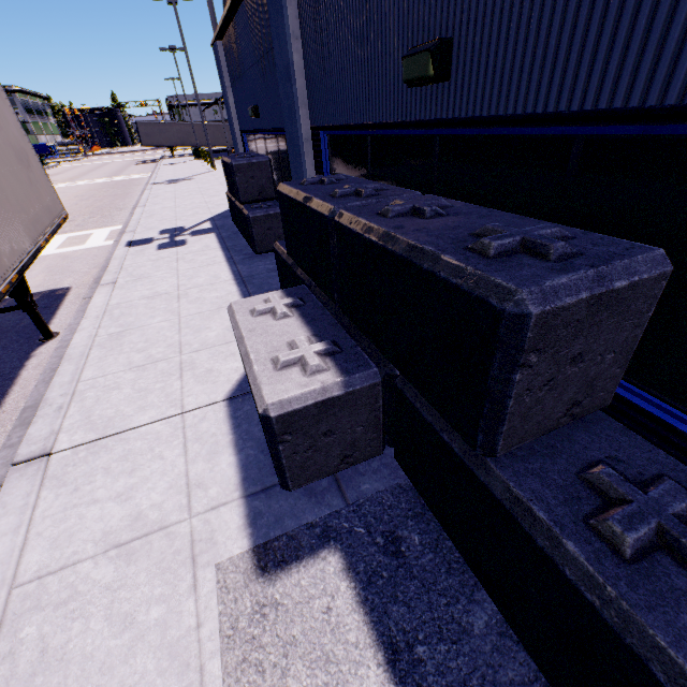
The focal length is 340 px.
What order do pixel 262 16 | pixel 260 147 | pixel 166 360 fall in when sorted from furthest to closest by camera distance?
pixel 260 147 → pixel 262 16 → pixel 166 360

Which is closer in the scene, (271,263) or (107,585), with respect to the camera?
(107,585)

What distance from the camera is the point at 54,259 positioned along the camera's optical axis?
403 inches

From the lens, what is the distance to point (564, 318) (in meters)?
1.44

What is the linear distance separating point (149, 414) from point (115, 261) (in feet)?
21.8

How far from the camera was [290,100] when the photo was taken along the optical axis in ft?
19.5

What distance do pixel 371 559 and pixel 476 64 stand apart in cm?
378

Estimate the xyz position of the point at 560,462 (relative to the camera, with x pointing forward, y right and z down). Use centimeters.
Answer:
(184, 116, 63)

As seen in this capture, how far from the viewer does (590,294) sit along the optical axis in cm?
143

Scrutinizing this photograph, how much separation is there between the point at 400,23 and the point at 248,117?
8811mm

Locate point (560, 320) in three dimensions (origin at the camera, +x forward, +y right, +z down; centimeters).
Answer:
(144, 91, -10)

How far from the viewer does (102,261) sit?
9703mm

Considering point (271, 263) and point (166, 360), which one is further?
point (271, 263)

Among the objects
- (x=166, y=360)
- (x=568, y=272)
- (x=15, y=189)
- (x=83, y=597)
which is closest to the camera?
(x=568, y=272)

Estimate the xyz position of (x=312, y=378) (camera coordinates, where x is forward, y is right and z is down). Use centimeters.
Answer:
(259, -23, 26)

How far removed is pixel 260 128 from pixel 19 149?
17.4 feet

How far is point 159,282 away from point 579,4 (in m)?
7.45

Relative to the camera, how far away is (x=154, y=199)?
16.8 metres

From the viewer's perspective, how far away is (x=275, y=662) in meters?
2.09

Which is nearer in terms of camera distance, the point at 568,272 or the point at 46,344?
the point at 568,272

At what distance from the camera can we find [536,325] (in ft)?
4.55

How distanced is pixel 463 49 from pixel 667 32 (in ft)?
4.79

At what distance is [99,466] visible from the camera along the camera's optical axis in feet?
10.9
